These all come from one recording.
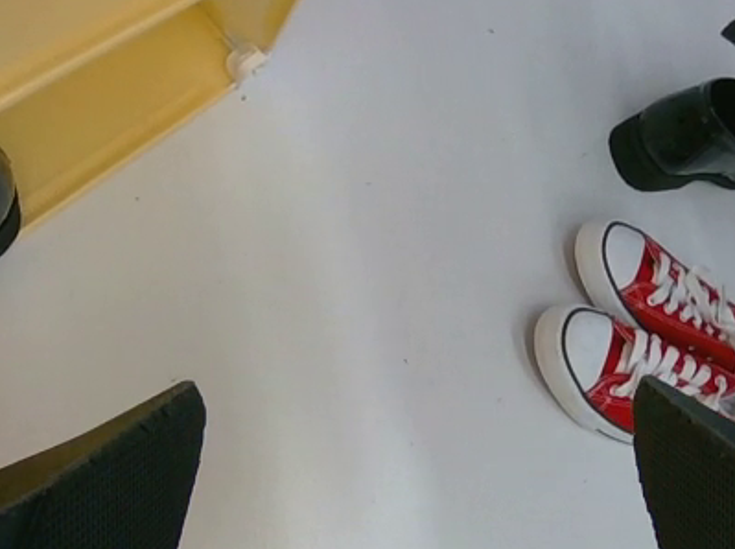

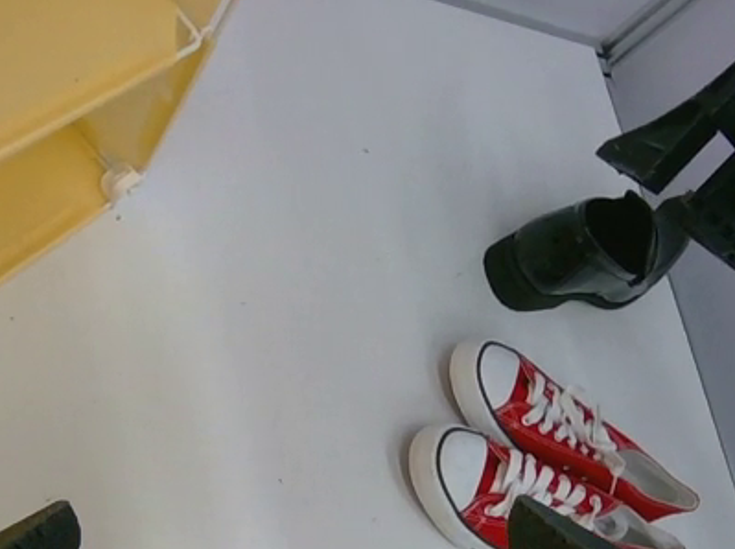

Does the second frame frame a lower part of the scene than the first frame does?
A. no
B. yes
A
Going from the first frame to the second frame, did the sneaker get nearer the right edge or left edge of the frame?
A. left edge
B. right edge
A
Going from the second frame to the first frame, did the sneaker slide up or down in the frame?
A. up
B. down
A
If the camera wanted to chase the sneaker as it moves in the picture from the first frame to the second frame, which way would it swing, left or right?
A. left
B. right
A
